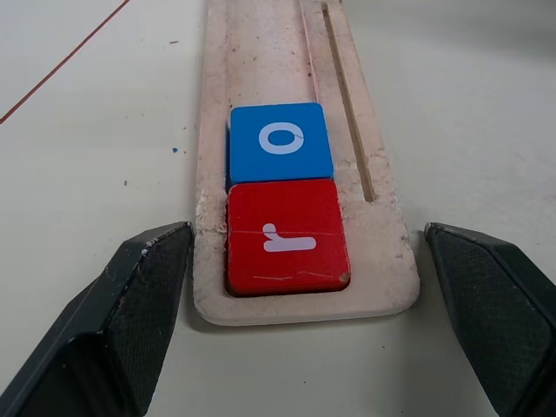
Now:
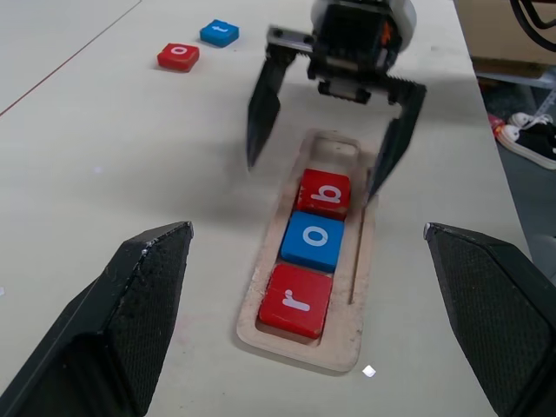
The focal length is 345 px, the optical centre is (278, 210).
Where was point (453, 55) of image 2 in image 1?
out of view
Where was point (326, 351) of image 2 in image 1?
moved
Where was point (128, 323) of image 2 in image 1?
on the gripper
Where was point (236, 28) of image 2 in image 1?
out of view
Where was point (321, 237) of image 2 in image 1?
moved
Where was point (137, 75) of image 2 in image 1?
out of view
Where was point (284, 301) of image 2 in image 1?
moved
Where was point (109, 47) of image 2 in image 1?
out of view
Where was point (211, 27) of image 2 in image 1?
out of view
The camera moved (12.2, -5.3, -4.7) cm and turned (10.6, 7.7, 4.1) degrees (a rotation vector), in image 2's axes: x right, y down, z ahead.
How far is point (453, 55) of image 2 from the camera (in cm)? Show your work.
In image 1: out of view, so can't triangulate
Depth by eye ≈ 37.7 cm
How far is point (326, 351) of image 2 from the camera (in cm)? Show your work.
In image 1: it moved, so can't triangulate
Depth by eye ≈ 16.2 cm
